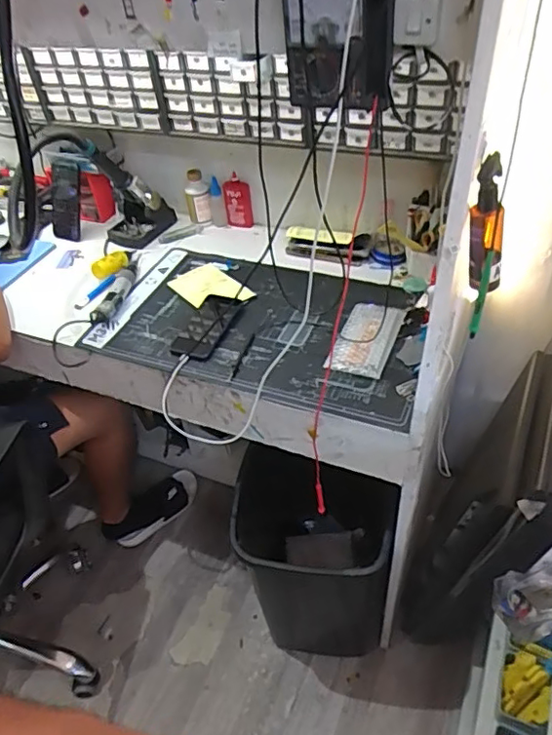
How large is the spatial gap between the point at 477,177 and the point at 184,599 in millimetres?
1256

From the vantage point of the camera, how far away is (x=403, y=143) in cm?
88.0

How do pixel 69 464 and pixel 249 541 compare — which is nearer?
pixel 249 541

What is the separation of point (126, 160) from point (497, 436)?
3.296ft

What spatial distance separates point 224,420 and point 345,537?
66.6cm

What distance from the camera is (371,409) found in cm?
85.7

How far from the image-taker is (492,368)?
4.032ft

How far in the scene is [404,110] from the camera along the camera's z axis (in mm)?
825

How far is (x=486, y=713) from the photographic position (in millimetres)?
926

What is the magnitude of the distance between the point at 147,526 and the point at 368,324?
3.115ft

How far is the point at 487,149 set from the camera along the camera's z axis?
58.8 cm

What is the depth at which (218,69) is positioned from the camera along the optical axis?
88.6 cm

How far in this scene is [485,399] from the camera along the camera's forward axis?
1249mm

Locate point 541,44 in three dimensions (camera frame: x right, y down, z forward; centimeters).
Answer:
(38.2, -46.5, 80.8)

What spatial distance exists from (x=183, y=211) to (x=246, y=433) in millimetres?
567

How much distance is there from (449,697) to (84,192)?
1383 mm

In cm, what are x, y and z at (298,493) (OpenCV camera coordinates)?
(6.1, 33.4, 148.5)

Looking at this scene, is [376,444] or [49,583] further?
[49,583]

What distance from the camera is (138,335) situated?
98.5 centimetres

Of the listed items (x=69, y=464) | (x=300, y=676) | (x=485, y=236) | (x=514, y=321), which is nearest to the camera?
(x=485, y=236)

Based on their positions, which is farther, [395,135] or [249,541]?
[249,541]

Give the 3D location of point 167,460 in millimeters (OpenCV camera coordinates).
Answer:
(-319, 274, 1651)

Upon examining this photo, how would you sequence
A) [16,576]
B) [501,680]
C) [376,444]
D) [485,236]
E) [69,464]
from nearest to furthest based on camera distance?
[485,236], [376,444], [501,680], [16,576], [69,464]
